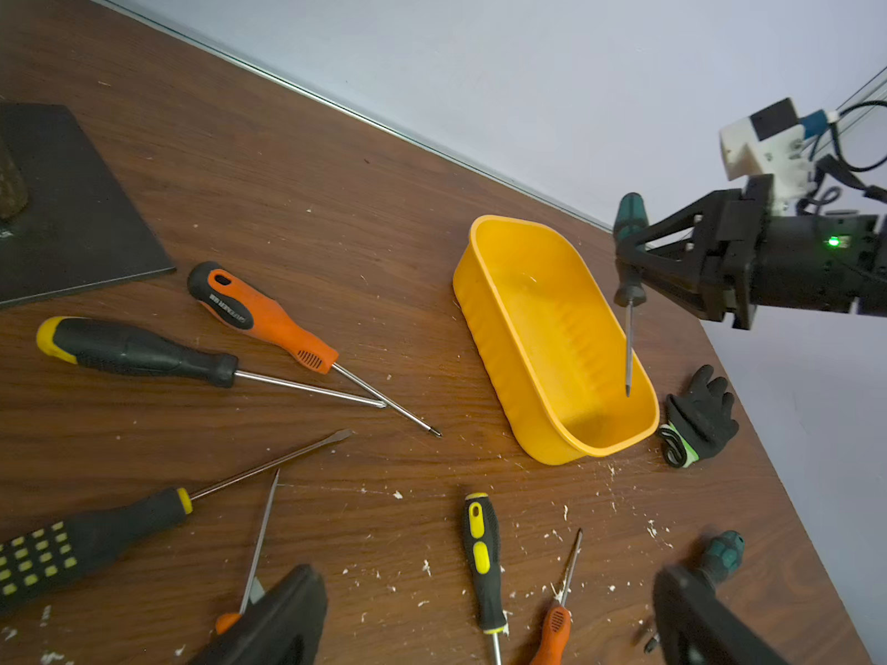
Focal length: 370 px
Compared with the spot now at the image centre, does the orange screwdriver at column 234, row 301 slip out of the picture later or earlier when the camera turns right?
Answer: earlier
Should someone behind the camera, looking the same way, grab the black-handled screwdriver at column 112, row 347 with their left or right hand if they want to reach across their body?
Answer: right
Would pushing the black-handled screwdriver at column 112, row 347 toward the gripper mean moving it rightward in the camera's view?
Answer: yes
